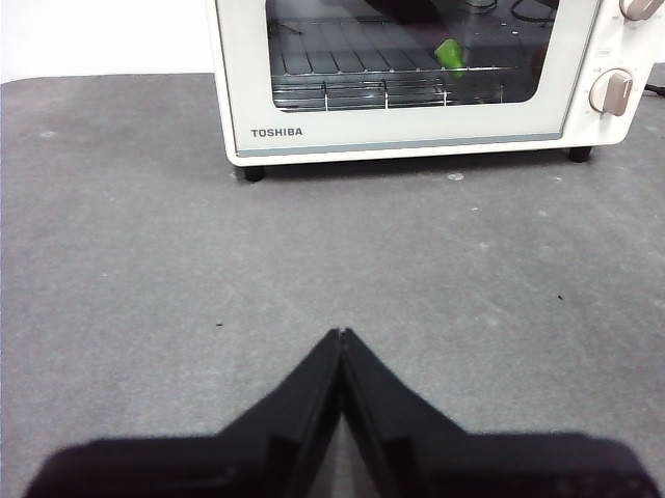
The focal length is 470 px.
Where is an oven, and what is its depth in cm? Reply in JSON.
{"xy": [416, 123], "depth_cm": 40.3}
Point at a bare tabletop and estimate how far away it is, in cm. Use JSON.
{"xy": [156, 270], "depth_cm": 32.8}
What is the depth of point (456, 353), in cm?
27.2
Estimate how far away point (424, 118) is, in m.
0.402
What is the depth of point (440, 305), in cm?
30.3
